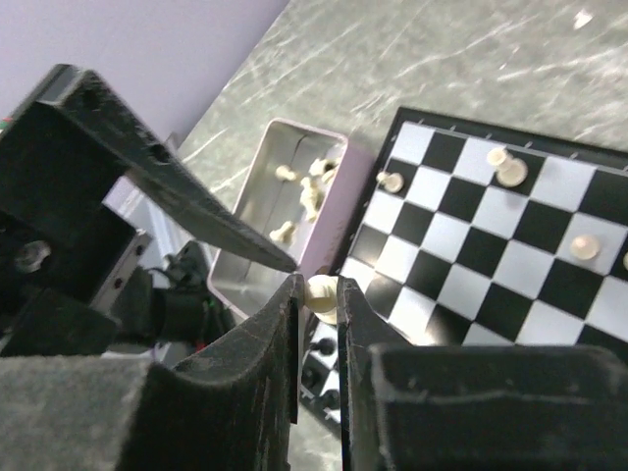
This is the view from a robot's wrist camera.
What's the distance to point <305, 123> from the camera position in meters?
0.48 metres
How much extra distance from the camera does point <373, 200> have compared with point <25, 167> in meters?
0.21 metres
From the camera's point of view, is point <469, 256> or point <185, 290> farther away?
Point <185, 290>
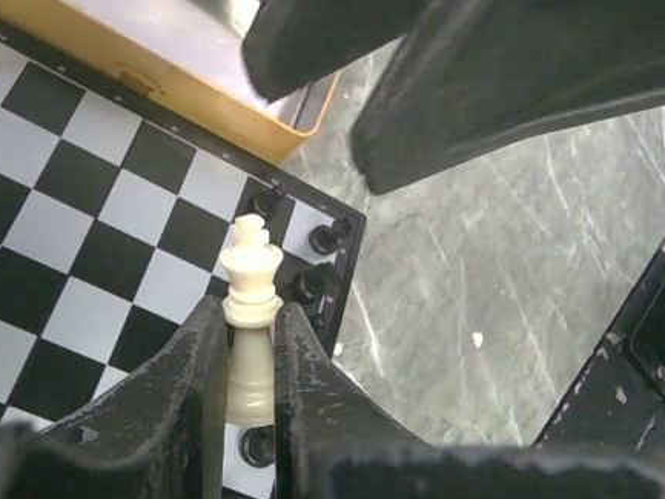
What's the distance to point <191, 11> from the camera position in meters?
0.40 metres
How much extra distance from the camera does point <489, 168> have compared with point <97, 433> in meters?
0.42 metres
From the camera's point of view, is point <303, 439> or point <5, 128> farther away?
Point <5, 128>
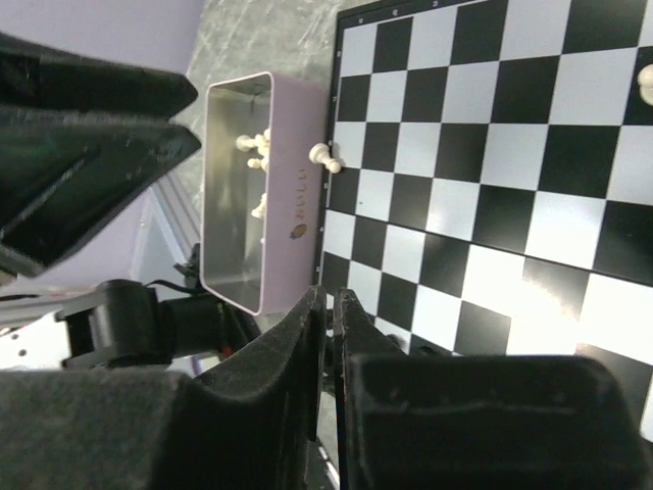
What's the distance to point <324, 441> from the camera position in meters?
0.38 metres
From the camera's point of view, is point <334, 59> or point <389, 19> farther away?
Point <334, 59>
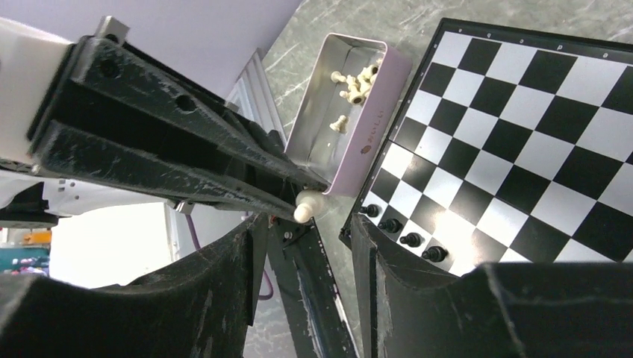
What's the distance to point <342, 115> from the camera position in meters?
0.46 metres
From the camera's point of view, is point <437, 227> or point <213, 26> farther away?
Point <213, 26>
